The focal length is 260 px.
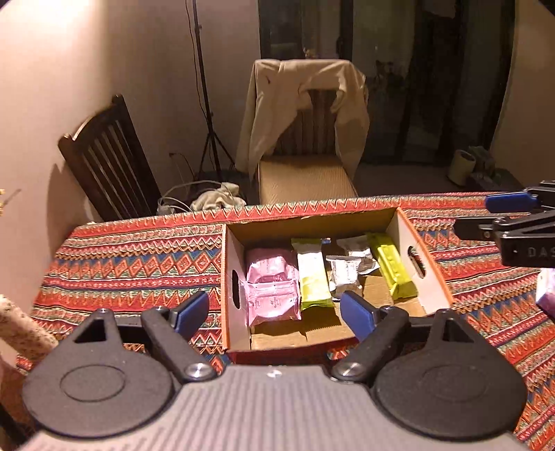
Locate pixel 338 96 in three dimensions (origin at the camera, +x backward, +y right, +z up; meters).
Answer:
(-0.967, 0.265, 0.567)

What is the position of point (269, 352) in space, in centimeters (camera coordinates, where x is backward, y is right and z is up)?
(-28.6, -0.7, -14.6)

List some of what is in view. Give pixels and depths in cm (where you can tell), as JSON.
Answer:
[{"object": "dark slatted chair", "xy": [108, 156], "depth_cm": 70.0}, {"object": "purple packet", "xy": [546, 291]}, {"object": "green-and-white bar", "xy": [312, 278], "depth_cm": 40.4}, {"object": "light-stand tripod", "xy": [208, 121], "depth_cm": 145.8}, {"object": "open cardboard box", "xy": [230, 267], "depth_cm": 38.6}, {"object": "beige jacket", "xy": [279, 104], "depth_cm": 99.1}]

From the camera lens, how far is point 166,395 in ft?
0.141

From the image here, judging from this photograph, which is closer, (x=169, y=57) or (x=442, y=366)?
(x=442, y=366)

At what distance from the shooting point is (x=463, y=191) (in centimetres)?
175.9

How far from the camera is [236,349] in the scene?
0.911ft

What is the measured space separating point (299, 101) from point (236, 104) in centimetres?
63.4

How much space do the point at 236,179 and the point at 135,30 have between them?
116.6 cm

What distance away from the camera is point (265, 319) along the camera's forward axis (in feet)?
1.197

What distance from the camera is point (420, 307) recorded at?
0.369 meters

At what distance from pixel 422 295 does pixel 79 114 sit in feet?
3.157

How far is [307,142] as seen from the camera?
1.136 metres

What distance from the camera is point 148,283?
16.82 inches

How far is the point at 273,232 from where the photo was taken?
45.8 cm

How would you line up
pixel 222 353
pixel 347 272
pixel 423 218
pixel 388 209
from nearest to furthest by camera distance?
pixel 222 353, pixel 347 272, pixel 388 209, pixel 423 218

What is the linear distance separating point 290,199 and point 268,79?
1.659ft
